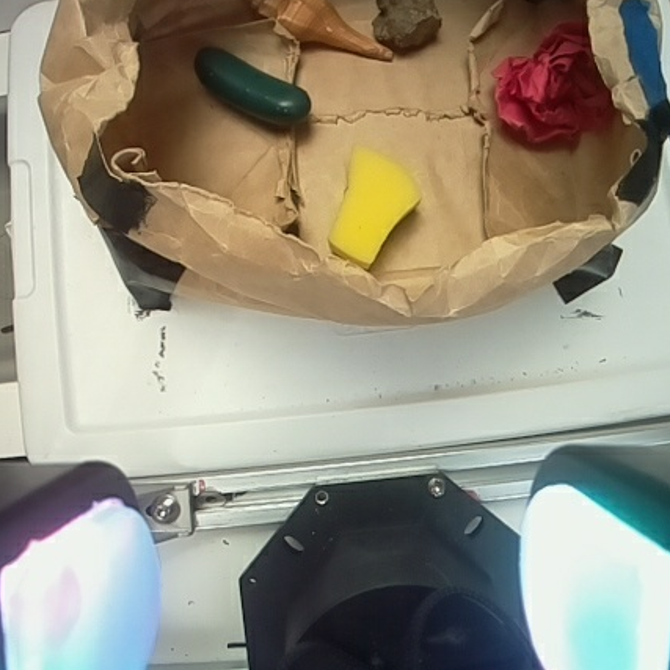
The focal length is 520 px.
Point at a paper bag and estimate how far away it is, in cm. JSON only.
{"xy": [314, 283], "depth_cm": 16.7}
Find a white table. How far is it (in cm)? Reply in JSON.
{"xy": [360, 385], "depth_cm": 28.3}
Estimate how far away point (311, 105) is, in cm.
29.4
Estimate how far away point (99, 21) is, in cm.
20.0
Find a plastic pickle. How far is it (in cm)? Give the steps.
Pixel: (251, 87)
Edge pixels: (239, 112), (260, 70)
Apparent size = sqrt((260 - 239)**2 + (112 - 70)**2) = 47 px
Real size ~ 2.5 cm
Depth = focal length * real size / apparent size = 520 * 2.5 / 47 = 27.7 cm
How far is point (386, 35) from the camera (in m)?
0.286
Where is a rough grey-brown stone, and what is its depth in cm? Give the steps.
Pixel: (405, 21)
Edge pixels: (379, 13), (437, 32)
Apparent size = sqrt((437 - 379)**2 + (32 - 13)**2) = 61 px
Real size ~ 3.4 cm
Depth = focal length * real size / apparent size = 520 * 3.4 / 61 = 29.0 cm
